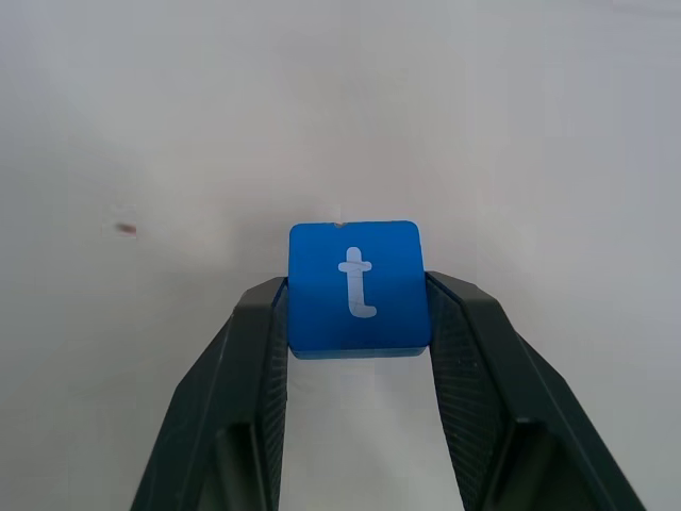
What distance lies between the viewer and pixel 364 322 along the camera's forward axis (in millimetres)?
91

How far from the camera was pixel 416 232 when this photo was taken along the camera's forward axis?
10.2 centimetres

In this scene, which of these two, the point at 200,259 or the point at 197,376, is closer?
the point at 197,376

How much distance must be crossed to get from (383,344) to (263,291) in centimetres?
2.8

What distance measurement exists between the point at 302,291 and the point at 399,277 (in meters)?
0.022

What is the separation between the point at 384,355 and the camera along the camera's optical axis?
0.092 metres

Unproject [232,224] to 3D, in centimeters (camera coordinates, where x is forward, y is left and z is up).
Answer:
(14.3, 3.5, 1.1)

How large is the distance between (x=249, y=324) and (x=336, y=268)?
0.102 feet

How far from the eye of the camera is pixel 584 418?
0.060 m

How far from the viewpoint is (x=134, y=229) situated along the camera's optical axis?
142mm

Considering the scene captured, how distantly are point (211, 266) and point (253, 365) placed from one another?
78 millimetres

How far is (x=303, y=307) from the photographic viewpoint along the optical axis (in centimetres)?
9.4

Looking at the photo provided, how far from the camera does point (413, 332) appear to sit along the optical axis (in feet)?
0.296

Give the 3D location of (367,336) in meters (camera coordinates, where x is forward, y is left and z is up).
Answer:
(0.089, -0.007, -0.017)

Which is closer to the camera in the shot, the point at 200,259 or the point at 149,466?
the point at 149,466

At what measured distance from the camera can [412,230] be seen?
0.102 meters

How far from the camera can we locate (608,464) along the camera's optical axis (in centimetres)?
5.7

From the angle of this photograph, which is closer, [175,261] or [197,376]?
[197,376]

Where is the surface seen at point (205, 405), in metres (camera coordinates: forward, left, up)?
(0.061, 0.019, -0.022)

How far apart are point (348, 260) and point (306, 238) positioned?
0.48 inches
